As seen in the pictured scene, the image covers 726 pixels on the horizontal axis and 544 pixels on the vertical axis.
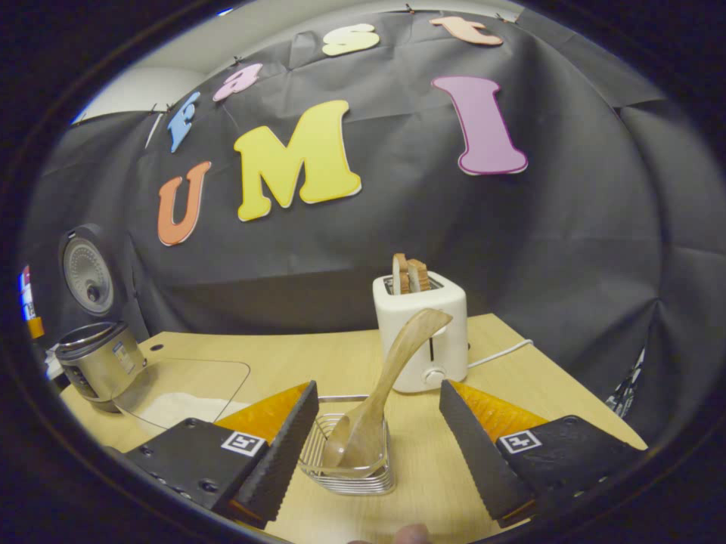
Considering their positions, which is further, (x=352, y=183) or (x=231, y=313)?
(x=231, y=313)

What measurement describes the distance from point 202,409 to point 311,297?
0.38 m

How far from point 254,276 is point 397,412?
513 mm

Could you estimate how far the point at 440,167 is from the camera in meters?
0.45

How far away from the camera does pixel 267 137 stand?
562 mm

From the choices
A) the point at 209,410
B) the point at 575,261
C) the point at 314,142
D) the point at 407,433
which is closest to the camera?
the point at 407,433

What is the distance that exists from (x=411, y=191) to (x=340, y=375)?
0.42 m

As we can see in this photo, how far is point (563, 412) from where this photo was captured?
18.1cm

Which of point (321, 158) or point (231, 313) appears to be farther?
point (231, 313)

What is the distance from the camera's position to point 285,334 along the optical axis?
2.083 ft

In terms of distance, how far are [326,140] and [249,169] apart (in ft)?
0.78

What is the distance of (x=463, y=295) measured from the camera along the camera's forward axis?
11.84 inches

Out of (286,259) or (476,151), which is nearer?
(476,151)

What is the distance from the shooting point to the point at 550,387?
240 millimetres

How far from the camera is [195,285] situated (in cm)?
68.4

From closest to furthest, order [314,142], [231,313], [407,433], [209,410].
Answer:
[407,433]
[209,410]
[314,142]
[231,313]

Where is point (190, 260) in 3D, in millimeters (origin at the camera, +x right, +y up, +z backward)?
(-573, 61, -681)

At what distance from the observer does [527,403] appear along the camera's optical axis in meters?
0.23

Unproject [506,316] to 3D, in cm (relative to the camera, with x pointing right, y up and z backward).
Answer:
(33.3, -10.9, -50.1)

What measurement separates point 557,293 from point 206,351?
0.89 m

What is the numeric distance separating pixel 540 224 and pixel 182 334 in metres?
1.12

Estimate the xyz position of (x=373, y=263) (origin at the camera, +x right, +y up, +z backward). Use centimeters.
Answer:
(2.4, 2.3, -53.6)

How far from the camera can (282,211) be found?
57.3 centimetres
